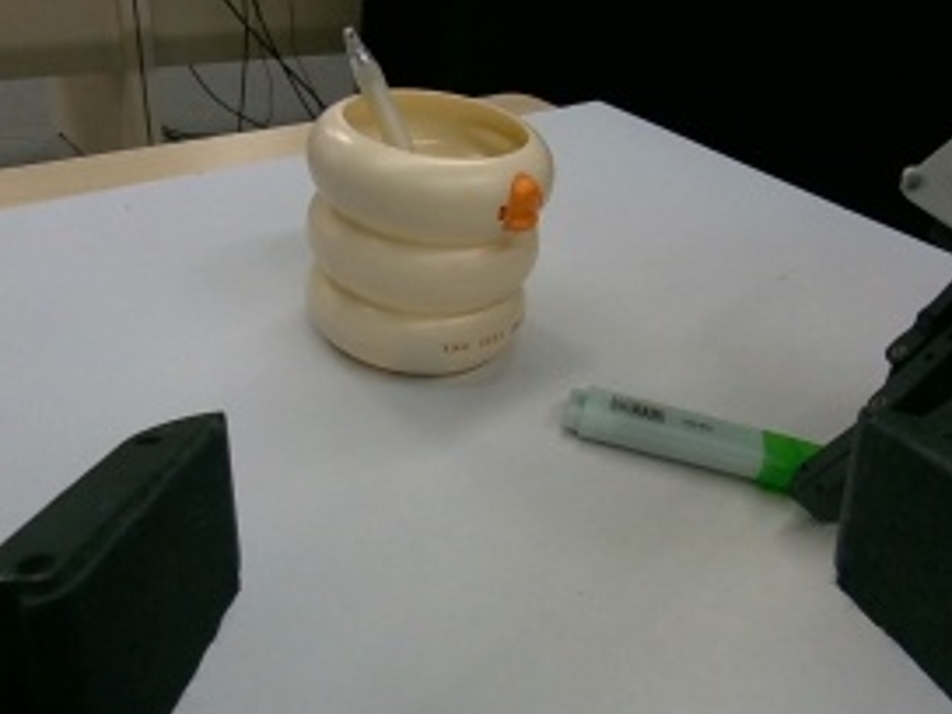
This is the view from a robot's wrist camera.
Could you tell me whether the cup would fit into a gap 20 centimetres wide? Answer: Yes.
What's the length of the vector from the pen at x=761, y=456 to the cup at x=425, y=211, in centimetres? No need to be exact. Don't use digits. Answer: Seventeen centimetres.
